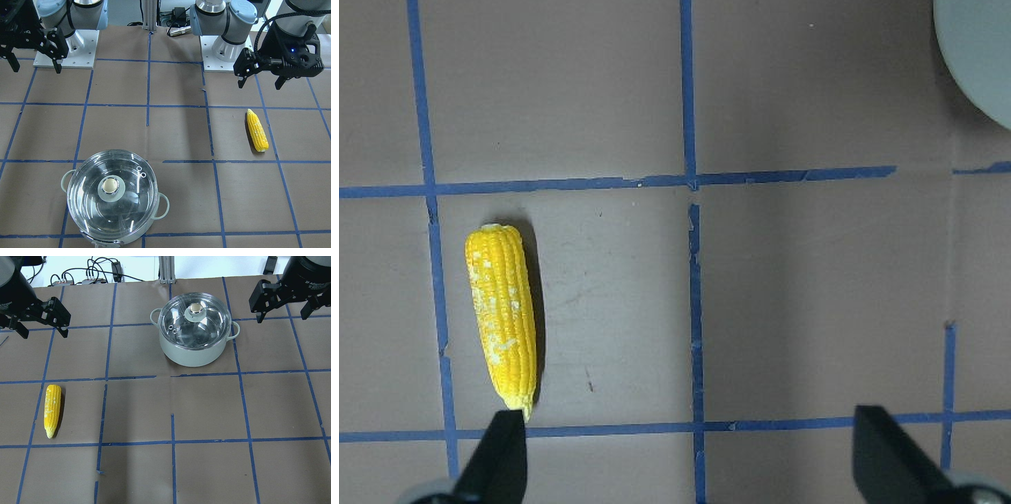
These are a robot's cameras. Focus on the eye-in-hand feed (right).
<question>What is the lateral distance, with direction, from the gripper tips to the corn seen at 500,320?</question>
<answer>137 millimetres left</answer>
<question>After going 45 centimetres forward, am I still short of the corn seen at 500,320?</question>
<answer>no</answer>
